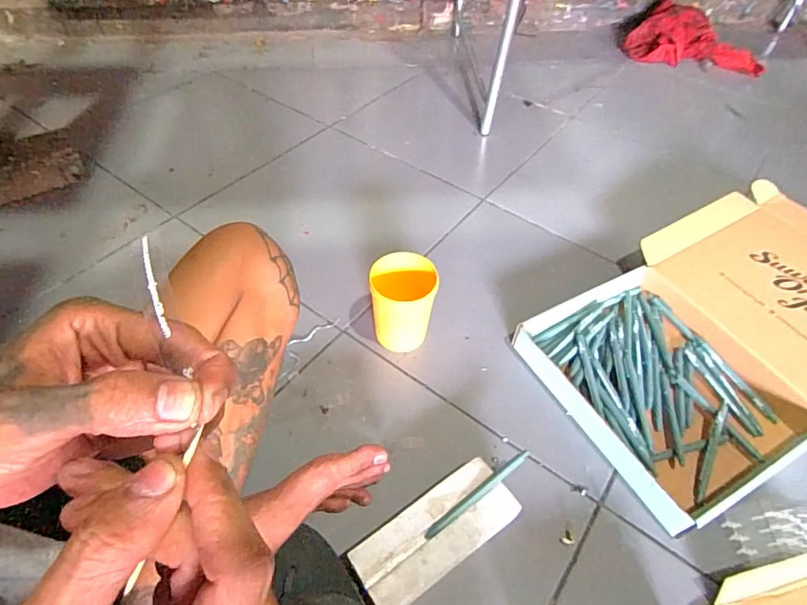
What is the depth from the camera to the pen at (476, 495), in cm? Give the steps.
Edge pixels: (425, 538), (528, 451)
True size across the view ~ 14.8 cm
Apparent size = sqrt((528 - 425)**2 + (538 - 451)**2) = 135 px
Focal length ~ 480 px
Distance from the camera = focal length * true size / apparent size = 480 * 14.8 / 135 = 52.6 cm
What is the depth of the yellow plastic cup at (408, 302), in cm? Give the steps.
Edge pixels: (403, 251), (403, 353)
True size across the view ~ 14.4 cm
Apparent size = 353 - 251 = 102 px
Distance from the camera = focal length * true size / apparent size = 480 * 14.4 / 102 = 67.8 cm
